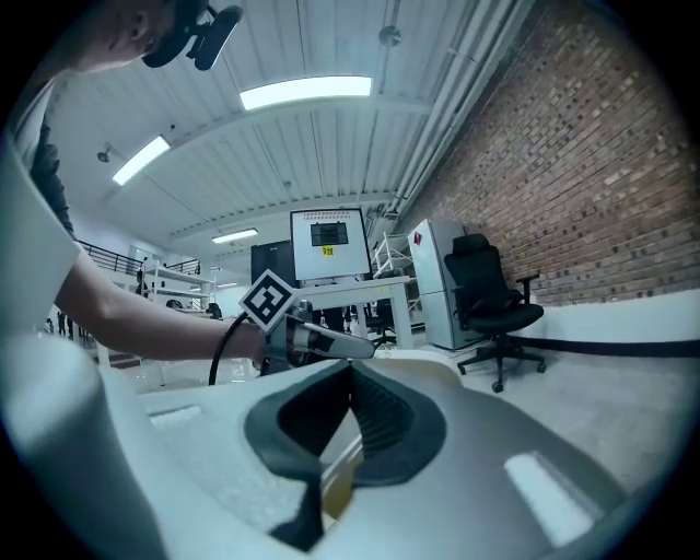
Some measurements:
Does the point at <263, 237> sit beyond the 20 feet mark from the camera?

No

Figure out whether the point at <238, 184> or the point at <312, 194> is nearer the camera.

The point at <238, 184>

What's the camera's distance to the point at <298, 156>? (in feet)

Approx. 6.8 feet

